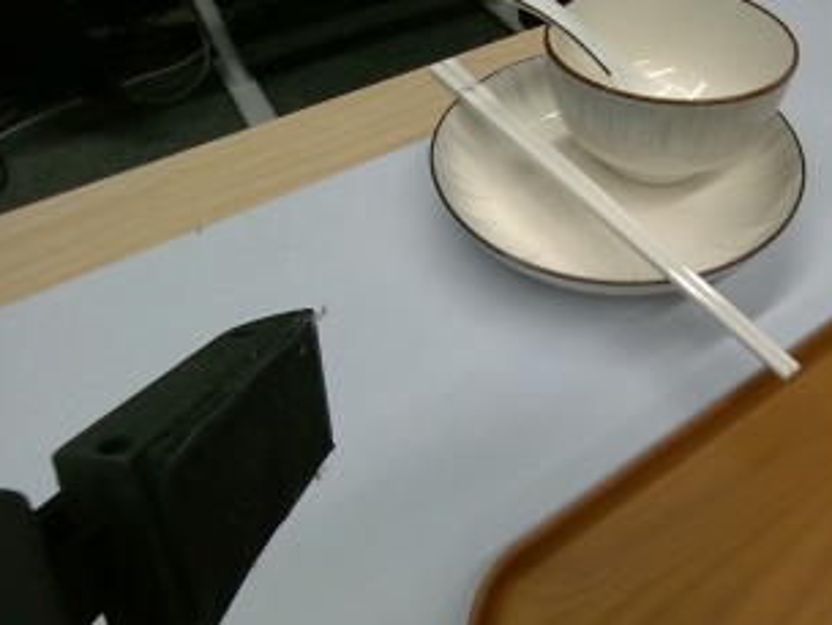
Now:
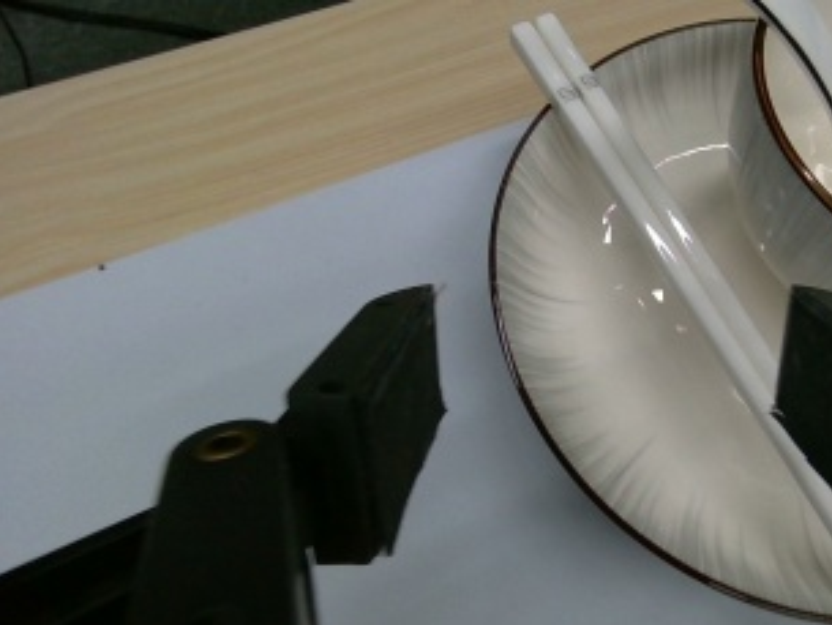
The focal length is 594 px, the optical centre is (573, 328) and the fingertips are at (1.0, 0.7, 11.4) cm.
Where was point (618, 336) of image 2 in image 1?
[520, 212]
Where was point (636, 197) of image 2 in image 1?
[513, 130]
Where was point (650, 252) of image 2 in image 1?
[530, 158]
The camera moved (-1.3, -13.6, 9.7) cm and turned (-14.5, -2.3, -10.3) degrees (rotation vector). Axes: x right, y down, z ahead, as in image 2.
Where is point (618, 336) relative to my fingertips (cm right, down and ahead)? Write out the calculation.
Same point in image 1: (520, 212)
Lens distortion: small
With the camera's turn undone = (520, 212) rotated by (14.5, 2.3, 10.3) degrees = (578, 39)
Disparity in y = 39 - 336 = -297 px
Pixels from centre = 39 - 328 = -289 px
Depth = (focal length × move down - pixels from centre × move ahead) / disparity = (594 × (-13.6) - (-289) × 9.7) / (-297) = (-8078.4 - (-2803.3)) / (-297) = -5275.1 / (-297) = 17.8 cm
Right of the camera = (x - centre x) × depth / focal length = (618 - 573) × 17.8 / 594 = 1.3 cm
Down from the camera = (y - centre y) × depth / focal length = (336 - 328) × 17.8 / 594 = 0.2 cm
From the fingertips = (right, down, depth) - fingertips = (1.3, 0.2, 17.8) - (1.0, 0.7, 11.4) = (0.3, -0.5, 6.4) cm
Between the fingers? no
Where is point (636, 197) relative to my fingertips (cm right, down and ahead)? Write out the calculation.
Same point in image 1: (513, 130)
Lens distortion: small
With the camera's turn undone = (513, 130) rotated by (14.5, 2.3, 10.3) degrees = (586, -62)
Disparity in y = -62 - 197 = -259 px
Pixels from centre = -62 - 328 = -390 px
Depth = (focal length × move down - pixels from centre × move ahead) / disparity = (594 × (-13.6) - (-390) × 9.7) / (-259) = (-8078.4 - (-3783)) / (-259) = -4295.4 / (-259) = 16.6 cm
Right of the camera = (x - centre x) × depth / focal length = (636 - 573) × 16.6 / 594 = 1.8 cm
Down from the camera = (y - centre y) × depth / focal length = (197 - 328) × 16.6 / 594 = -3.7 cm
From the fingertips = (right, down, depth) - fingertips = (1.8, -3.7, 16.6) - (1.0, 0.7, 11.4) = (0.8, -4.4, 5.2) cm
Between the fingers? no
